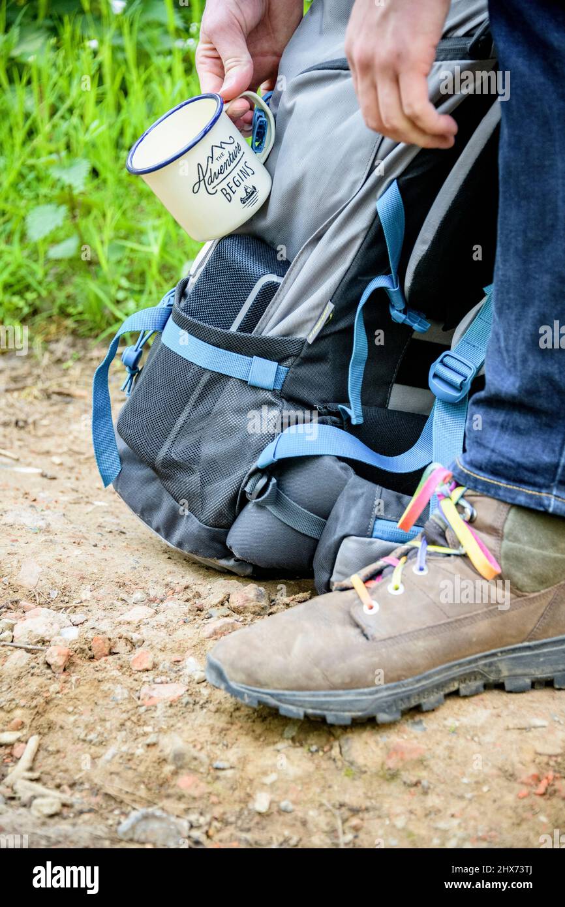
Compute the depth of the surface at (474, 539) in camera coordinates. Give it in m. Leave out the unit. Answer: 0.776
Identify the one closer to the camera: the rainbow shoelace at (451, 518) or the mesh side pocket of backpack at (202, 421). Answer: rainbow shoelace
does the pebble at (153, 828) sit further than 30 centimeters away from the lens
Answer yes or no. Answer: Yes
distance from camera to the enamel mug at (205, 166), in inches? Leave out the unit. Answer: 35.1
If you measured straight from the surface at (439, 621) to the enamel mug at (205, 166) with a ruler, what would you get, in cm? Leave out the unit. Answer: 37.3
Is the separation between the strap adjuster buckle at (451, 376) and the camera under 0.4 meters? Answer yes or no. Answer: No
